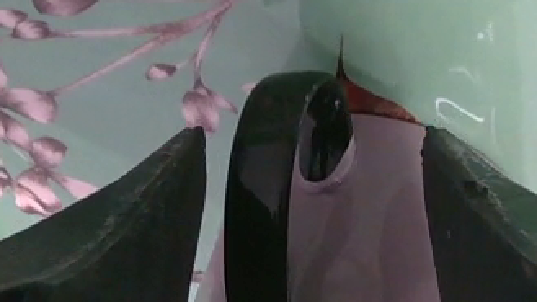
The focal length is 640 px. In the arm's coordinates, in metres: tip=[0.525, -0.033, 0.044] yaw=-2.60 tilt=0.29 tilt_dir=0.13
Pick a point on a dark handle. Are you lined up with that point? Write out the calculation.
Dark handle: at (296, 113)
Going straight down, the gripper lands at: (314, 136)
Gap right in the image ≈ 0.004 m
Gap up in the image ≈ 0.032 m
Image right, in the arm's axes = (cos(yaw), sin(yaw)) = (cos(-2.60), sin(-2.60)) = (-0.857, -0.516)
Image up, in the arm's axes = (-sin(yaw), cos(yaw)) = (0.516, -0.857)
Move = gap right × image right + gap up × image up = 0.004 × (-0.857, -0.516) + 0.032 × (0.516, -0.857) = (0.013, -0.029) m
Goal = tip + move = (0.525, -0.033) + (0.013, -0.029) = (0.538, -0.062) m
Distance to move = √(0.013² + (-0.029)²) = 0.032 m
Lined up (within 0.02 m)? 0.032 ≥ 0.02, so no
